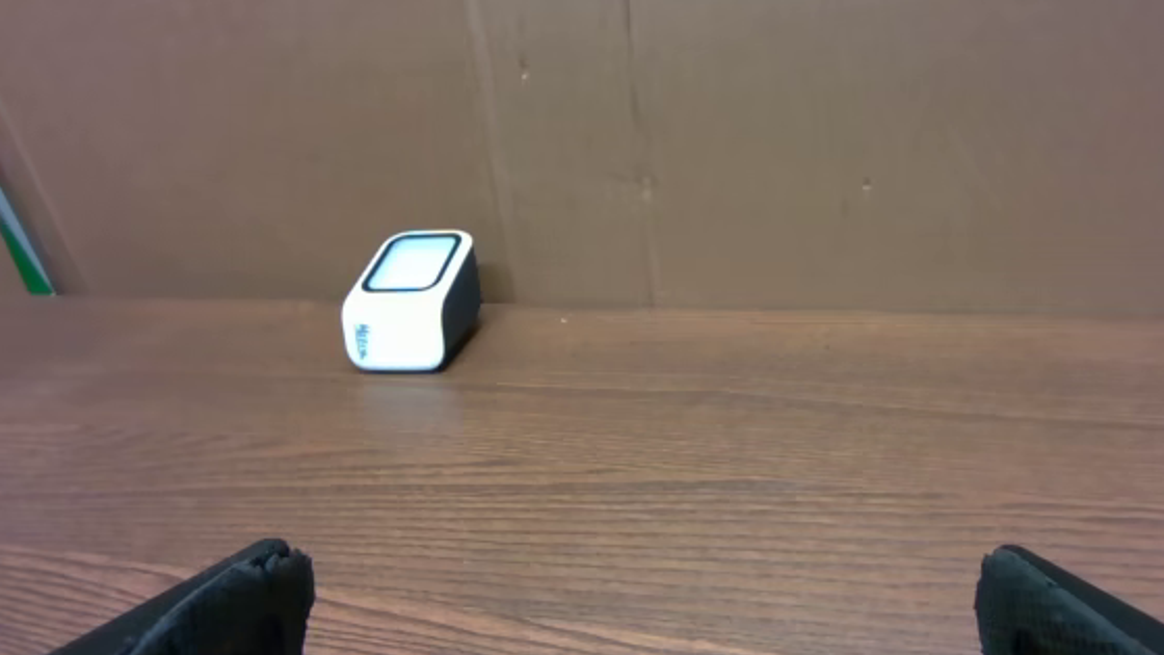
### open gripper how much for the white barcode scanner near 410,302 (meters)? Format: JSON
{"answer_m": 0.111}

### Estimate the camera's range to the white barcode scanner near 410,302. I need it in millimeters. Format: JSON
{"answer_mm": 550}

